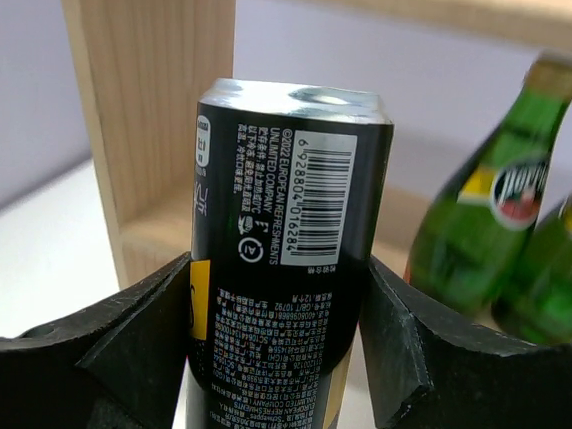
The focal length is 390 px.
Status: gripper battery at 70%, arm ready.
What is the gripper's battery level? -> 70%
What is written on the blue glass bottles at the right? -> The glass bottles at the right are green, not blue.
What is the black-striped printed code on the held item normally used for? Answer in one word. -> Scanning
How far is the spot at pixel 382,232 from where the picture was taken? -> Around 0.371m
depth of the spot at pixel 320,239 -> Around 0.097m
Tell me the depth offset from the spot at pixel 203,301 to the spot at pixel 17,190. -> Around 0.566m
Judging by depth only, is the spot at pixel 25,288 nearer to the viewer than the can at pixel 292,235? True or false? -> False
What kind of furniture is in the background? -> There is a light wooden shelf unit in the background.
